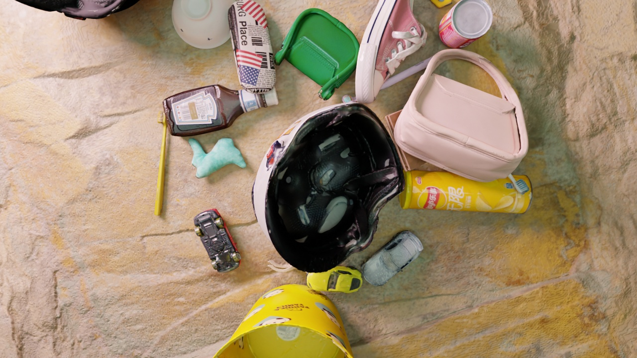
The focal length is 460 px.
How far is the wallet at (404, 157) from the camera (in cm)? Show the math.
Edge pixels: (391, 113), (417, 169)
Actual size across the view ~ 10.6 cm
Apparent size = sqrt((417 - 391)**2 + (169 - 113)**2) = 62 px
Depth = focal length * actual size / apparent size = 460 * 10.6 / 62 = 78.6 cm
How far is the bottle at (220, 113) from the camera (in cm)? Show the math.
Edge pixels: (165, 119), (275, 92)
Actual size across the view ~ 19.9 cm
Apparent size = sqrt((275 - 165)**2 + (119 - 92)**2) = 113 px
Depth = focal length * actual size / apparent size = 460 * 19.9 / 113 = 81.0 cm
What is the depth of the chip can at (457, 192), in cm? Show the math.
Edge pixels: (403, 189), (532, 194)
Actual size across the view ~ 22.4 cm
Apparent size = sqrt((532 - 403)**2 + (194 - 189)**2) = 129 px
Depth = focal length * actual size / apparent size = 460 * 22.4 / 129 = 79.9 cm
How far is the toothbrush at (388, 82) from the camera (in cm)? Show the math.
Edge pixels: (342, 102), (427, 64)
Actual size across the view ~ 16.5 cm
Apparent size = sqrt((427 - 342)**2 + (102 - 64)**2) = 93 px
Depth = focal length * actual size / apparent size = 460 * 16.5 / 93 = 81.6 cm
